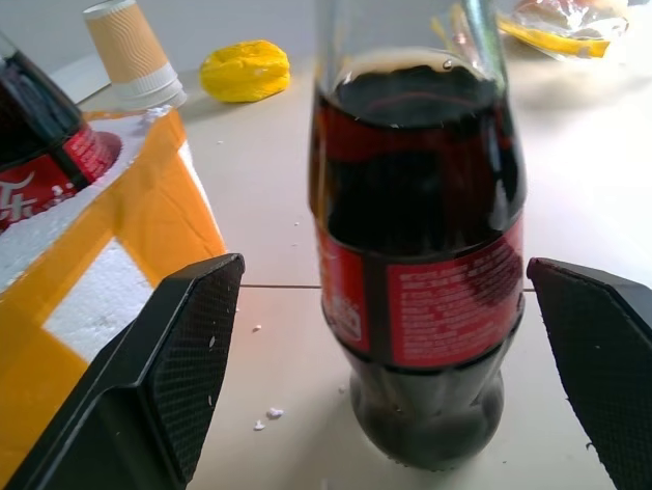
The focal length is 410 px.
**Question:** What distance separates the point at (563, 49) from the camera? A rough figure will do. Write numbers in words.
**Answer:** Thirteen inches

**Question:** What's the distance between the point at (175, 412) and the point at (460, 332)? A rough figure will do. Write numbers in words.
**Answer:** Two inches

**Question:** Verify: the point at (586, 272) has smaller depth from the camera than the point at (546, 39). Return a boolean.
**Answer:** True

